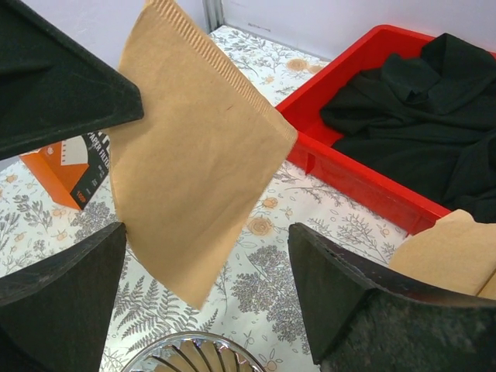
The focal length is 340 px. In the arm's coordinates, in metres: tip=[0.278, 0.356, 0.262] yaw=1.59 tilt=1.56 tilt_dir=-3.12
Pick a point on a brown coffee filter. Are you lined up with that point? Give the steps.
Brown coffee filter: at (198, 155)
Spot straight below the gripper: (219, 271)
Error right in the image: about 0.000 m
Error up in the image: about 0.028 m
Image right, in the arm's axes = (cos(yaw), sin(yaw)) = (cos(1.59), sin(1.59)) = (-0.019, 1.000)
Image up, in the arm's axes = (-sin(yaw), cos(yaw)) = (-1.000, -0.019)
Move = error right * image right + error up * image up = 0.000 * (-0.019, 1.000) + 0.028 * (-1.000, -0.019) = (-0.028, -0.001) m
Goal = tip + move = (0.278, 0.356) + (-0.028, -0.001) = (0.250, 0.355) m
Length of the move = sqrt((-0.028)^2 + (-0.001)^2) = 0.028 m
Lined up (within 0.02 m)? 0.028 >= 0.02, so no
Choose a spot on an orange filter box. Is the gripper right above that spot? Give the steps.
Orange filter box: at (68, 164)
Spot straight below the gripper: (219, 271)
Error right in the image: about -0.220 m
Error up in the image: about 0.231 m
Image right, in the arm's axes = (cos(yaw), sin(yaw)) = (cos(1.59), sin(1.59)) = (-0.019, 1.000)
Image up, in the arm's axes = (-sin(yaw), cos(yaw)) = (-1.000, -0.019)
Move = error right * image right + error up * image up = -0.220 * (-0.019, 1.000) + 0.231 * (-1.000, -0.019) = (-0.227, -0.224) m
Goal = tip + move = (0.278, 0.356) + (-0.227, -0.224) = (0.051, 0.132) m
Length of the move = sqrt((-0.227)^2 + (-0.224)^2) = 0.319 m
Lined up (within 0.02 m)? 0.319 >= 0.02, so no
